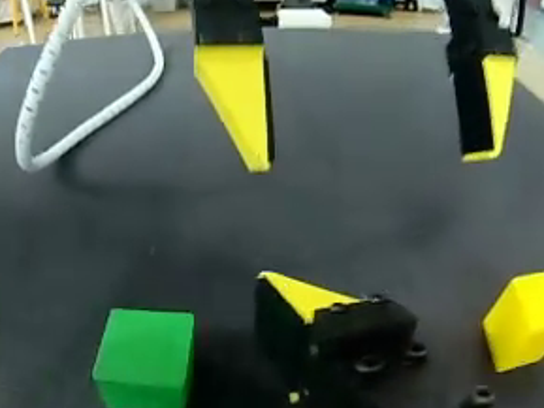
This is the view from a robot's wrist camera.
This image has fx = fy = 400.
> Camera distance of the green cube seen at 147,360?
Roughly 118 mm.
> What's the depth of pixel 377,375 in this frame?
Its depth is about 66 mm.
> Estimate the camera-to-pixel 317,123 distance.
Roughly 298 mm.
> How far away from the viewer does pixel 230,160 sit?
Looks like 255 mm.
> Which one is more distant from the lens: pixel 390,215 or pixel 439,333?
Pixel 390,215, it's more distant.
